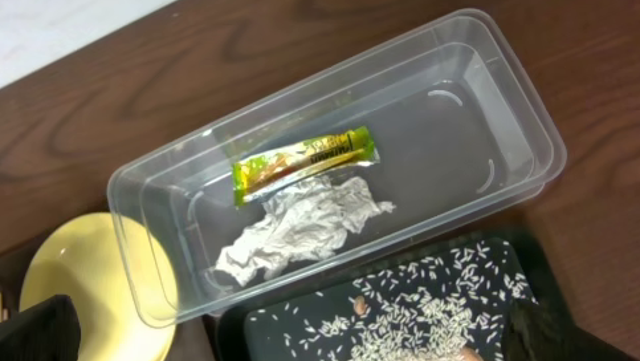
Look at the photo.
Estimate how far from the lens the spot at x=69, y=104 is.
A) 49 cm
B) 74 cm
A)
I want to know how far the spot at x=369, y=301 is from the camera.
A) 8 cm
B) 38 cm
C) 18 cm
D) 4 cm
B)
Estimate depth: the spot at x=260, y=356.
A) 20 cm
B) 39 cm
B)
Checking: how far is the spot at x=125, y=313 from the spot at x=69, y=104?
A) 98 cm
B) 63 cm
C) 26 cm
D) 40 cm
C)
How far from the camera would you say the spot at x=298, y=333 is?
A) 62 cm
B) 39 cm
B)
